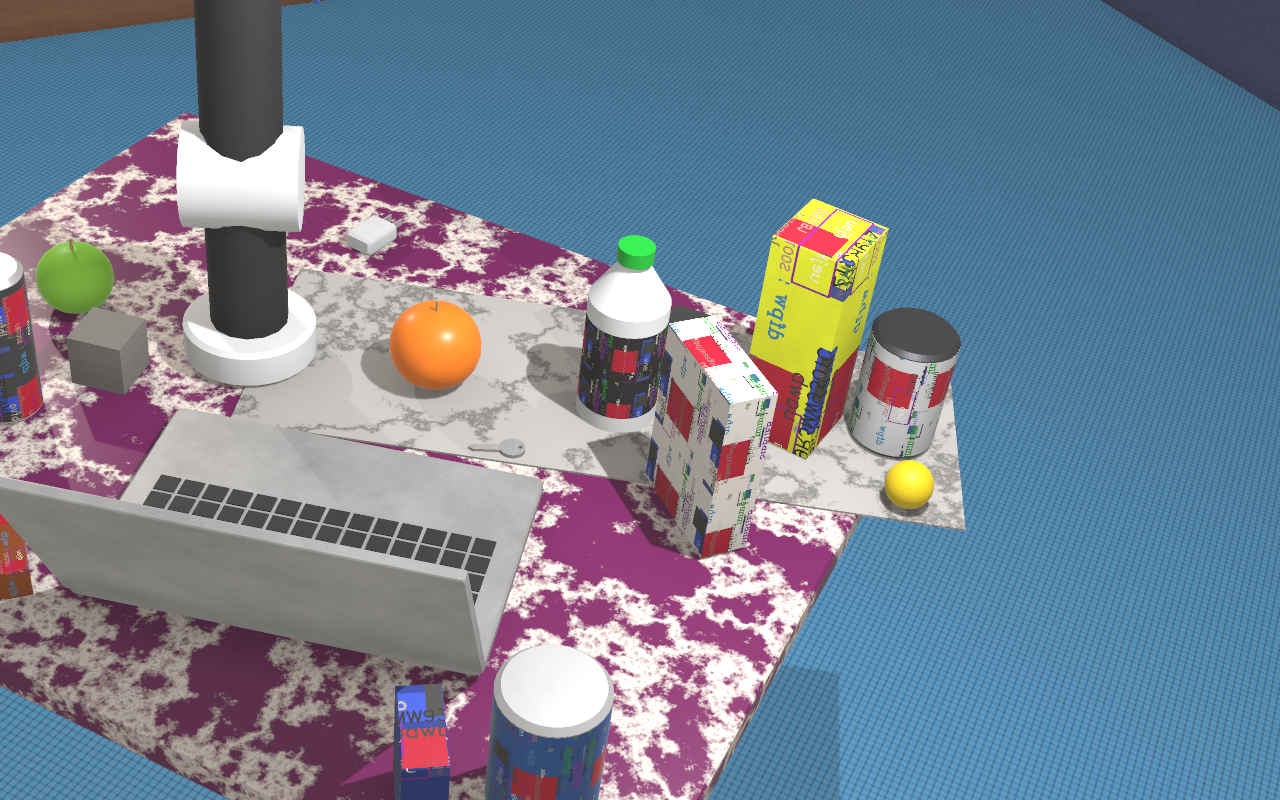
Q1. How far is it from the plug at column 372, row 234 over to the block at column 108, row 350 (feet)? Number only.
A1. 1.0

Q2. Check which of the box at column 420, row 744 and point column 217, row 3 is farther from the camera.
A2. point column 217, row 3

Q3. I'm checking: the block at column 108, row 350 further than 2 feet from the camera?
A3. yep

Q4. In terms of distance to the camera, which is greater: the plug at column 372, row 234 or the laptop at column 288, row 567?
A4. plug

